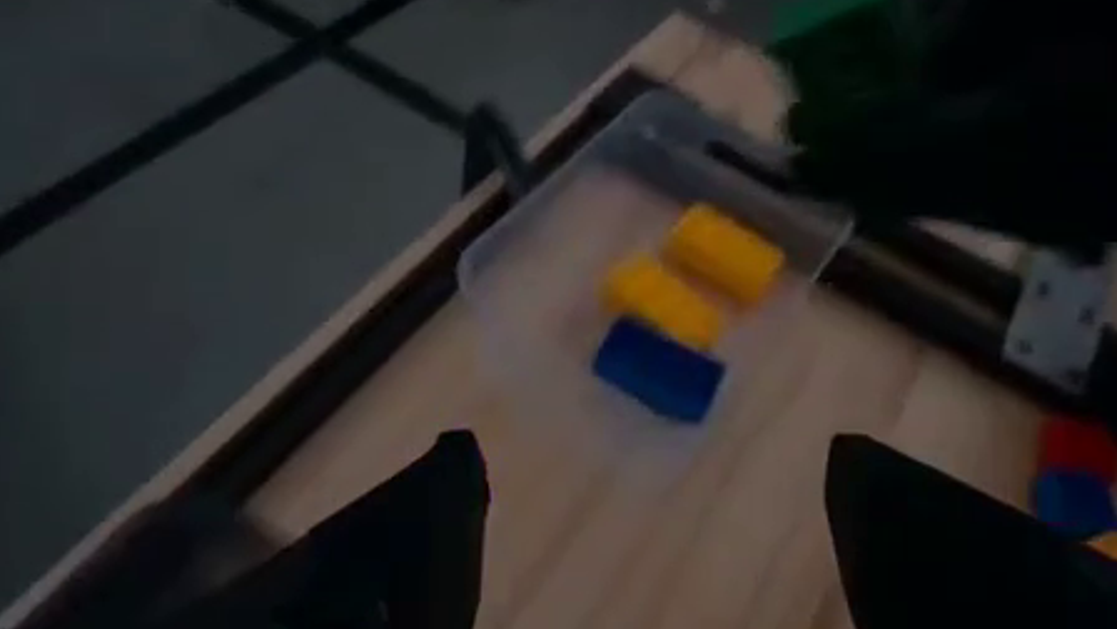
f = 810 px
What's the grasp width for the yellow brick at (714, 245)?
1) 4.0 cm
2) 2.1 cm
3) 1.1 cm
1

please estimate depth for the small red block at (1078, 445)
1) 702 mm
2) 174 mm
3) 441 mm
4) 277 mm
3

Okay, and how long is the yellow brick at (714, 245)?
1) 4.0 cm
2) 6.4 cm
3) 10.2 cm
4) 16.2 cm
2

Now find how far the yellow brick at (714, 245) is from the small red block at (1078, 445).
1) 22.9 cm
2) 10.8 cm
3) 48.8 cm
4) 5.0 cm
1

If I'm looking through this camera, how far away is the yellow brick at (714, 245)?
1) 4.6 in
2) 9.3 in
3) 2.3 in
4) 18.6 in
4

